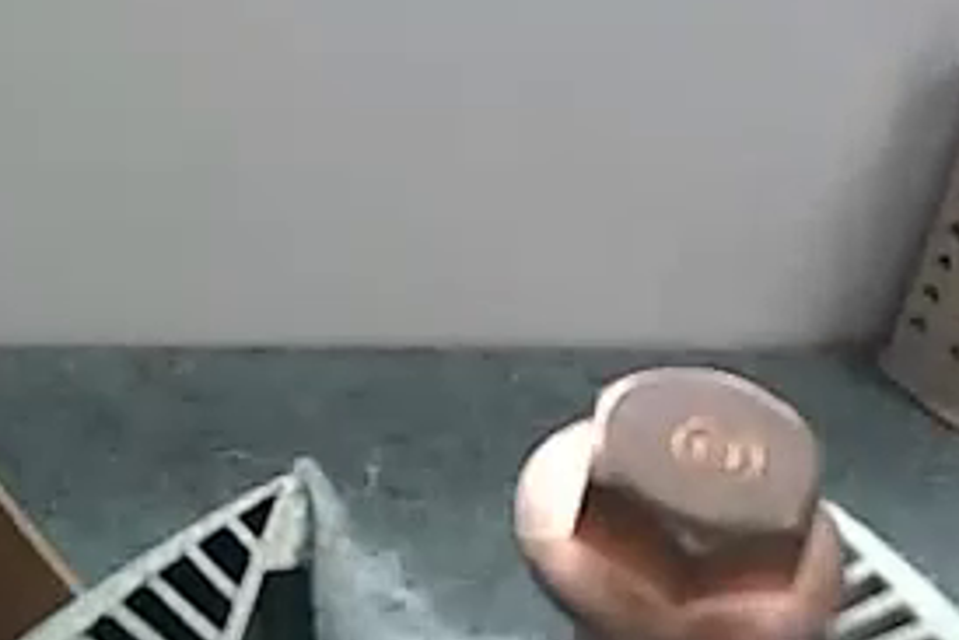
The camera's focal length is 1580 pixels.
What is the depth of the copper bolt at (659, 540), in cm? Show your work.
Physical size: about 2.1 cm
Edges: (554, 593), (817, 462)
Size in pixels = sqrt((817 - 554)^2 + (593 - 462)^2) = 294 px
Distance = focal length * physical size / size in pixels = 1580 * 2.1 / 294 = 11.3 cm
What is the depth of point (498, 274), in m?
0.64
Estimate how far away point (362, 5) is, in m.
0.56
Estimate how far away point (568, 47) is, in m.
0.60
